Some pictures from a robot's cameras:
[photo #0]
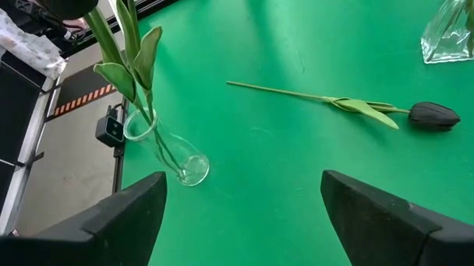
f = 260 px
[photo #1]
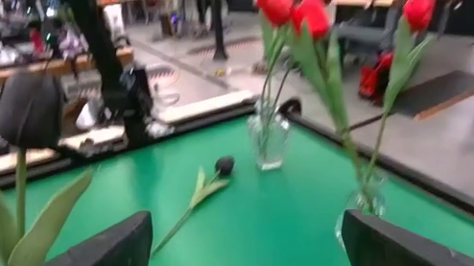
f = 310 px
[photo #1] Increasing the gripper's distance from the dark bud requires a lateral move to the right.
